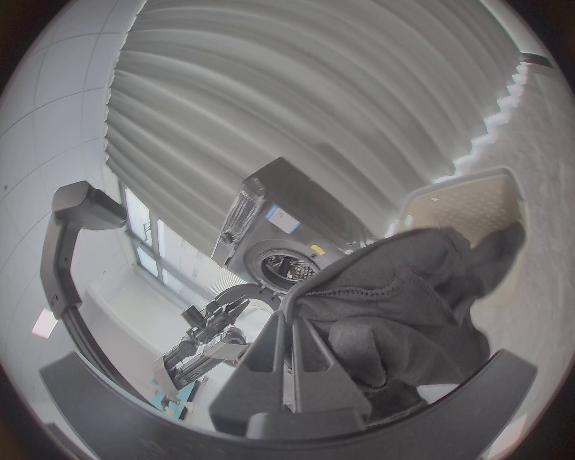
Query: Checking: how far is the point at <231, 343> from my camera right now? Answer in a sentence.
Result: Seen from the camera, the point at <231, 343> lies at a depth of 0.401 m.
Query: What is the distance between the camera and the point at <333, 123>? Answer in a sentence.
Result: The point at <333, 123> is at a depth of 0.712 m.
Query: For my depth test, please say which of the point at <194, 261> and the point at <167, 285> is the farther object. Answer in a sentence.
Result: Seen from the camera, of the point at <194, 261> and the point at <167, 285> the further one is the point at <167, 285>.
Query: Camera-wise, the point at <225, 338> or the point at <180, 207>, which is closer? Answer in a sentence.
Result: Between the point at <225, 338> and the point at <180, 207>, the lens is nearest to the point at <225, 338>.
Query: Not the pixel distance, the real one: how far is the point at <333, 123> from the point at <171, 248>? Answer in a sentence.
Result: In the real scene, the point at <333, 123> and the point at <171, 248> are separated by 2.783 m, point to point.
